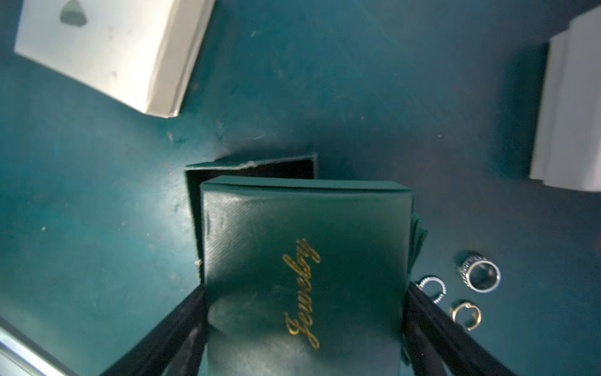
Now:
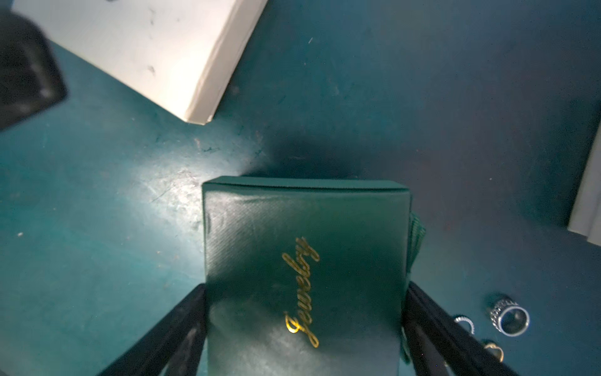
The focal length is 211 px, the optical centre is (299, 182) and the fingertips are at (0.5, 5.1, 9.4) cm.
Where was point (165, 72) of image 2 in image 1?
[124, 75]
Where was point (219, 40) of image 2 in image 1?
[163, 42]
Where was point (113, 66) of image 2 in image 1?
[87, 76]
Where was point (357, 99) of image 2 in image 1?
[301, 78]
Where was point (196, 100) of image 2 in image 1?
[151, 94]
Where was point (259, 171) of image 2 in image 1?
[224, 155]
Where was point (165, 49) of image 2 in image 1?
[122, 56]
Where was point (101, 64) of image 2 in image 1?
[78, 76]
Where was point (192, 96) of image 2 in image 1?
[147, 91]
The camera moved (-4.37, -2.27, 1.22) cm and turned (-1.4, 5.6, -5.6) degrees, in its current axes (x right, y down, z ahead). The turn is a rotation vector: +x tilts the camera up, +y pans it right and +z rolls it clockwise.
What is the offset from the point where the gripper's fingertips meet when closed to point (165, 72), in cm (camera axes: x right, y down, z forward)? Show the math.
Same point in image 1: (124, 75)
Lens distortion: small
Corrected for the turn = (124, 75) rotated by (1.4, -5.6, 5.6) degrees = (96, 39)
Disparity in x = 96 − 165 = -69 px
Pixels from centre = 96 − 299 = -203 px
Depth = (focal length × move right − pixels from centre × move ahead) / disparity = (211 × (-4.37) − (-203) × 1.22) / (-69) = (-922.07 − (-247.66)) / (-69) = -674.41 / (-69) = 9.8 cm
Right of the camera ≈ -6.2 cm
Down from the camera ≈ -4.7 cm
From the fingertips = (right, down, depth) − fingertips = (-6.2, -4.7, 9.8) − (0.5, 5.1, 9.4) = (-6.7, -9.8, 0.4) cm
Would closing now pinch that exact spot? no
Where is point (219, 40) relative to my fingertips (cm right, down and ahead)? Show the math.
Same point in image 1: (163, 42)
Lens distortion: small
Corrected for the turn = (163, 42) rotated by (1.4, -5.6, 5.6) degrees = (145, 9)
Disparity in x = 145 − 219 = -74 px
Pixels from centre = 145 − 299 = -154 px
Depth = (focal length × move right − pixels from centre × move ahead) / disparity = (211 × (-4.37) − (-154) × 1.22) / (-74) = (-922.07 − (-187.88)) / (-74) = -734.19 / (-74) = 9.9 cm
Right of the camera ≈ -3.8 cm
Down from the camera ≈ -6.2 cm
From the fingertips = (right, down, depth) − fingertips = (-3.8, -6.2, 9.9) − (0.5, 5.1, 9.4) = (-4.3, -11.3, 0.5) cm
Would closing now pinch that exact spot? no
